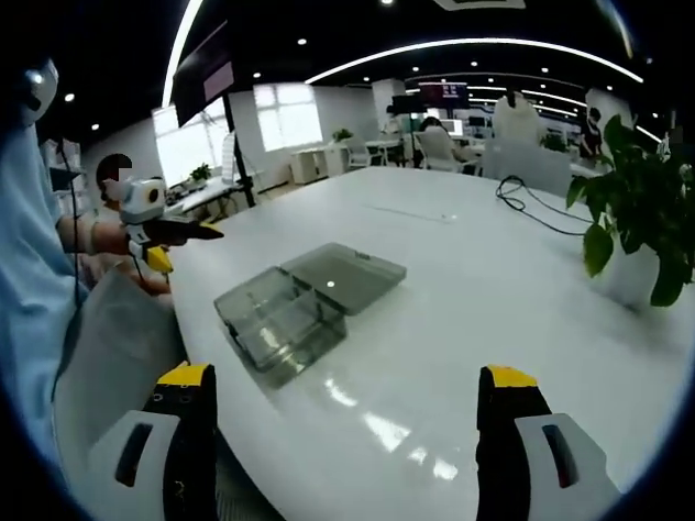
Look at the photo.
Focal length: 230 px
Tell me whether the surface at (222, 257) is closer to the camera than the surface at (161, 368).
(a) Yes
(b) No
b
Tell me whether the surface at (214, 274) is closer to the camera than the surface at (221, 109).
(a) No
(b) Yes
b
Tell me whether the surface at (444, 103) is closer to the camera than the surface at (227, 225).
(a) No
(b) Yes
a
Depth of the surface at (187, 164) from the viewer?
(a) 583.9 cm
(b) 980.0 cm
(c) 347.9 cm
(d) 207.2 cm
c
